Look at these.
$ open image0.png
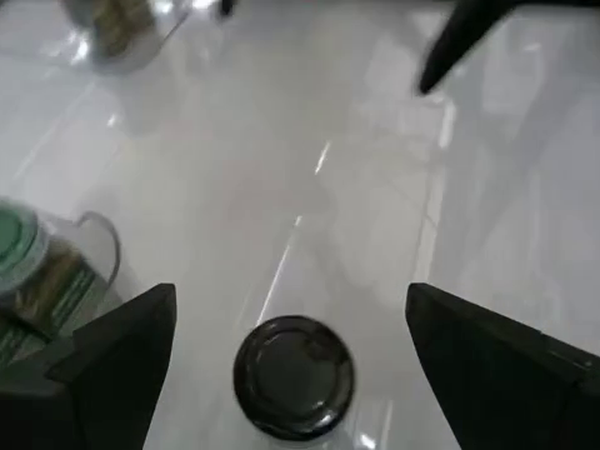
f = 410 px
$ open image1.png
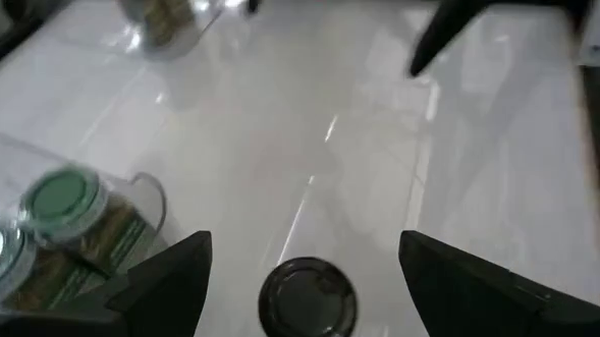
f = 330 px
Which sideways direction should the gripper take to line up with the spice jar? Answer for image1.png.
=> Left
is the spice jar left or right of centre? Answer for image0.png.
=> Left
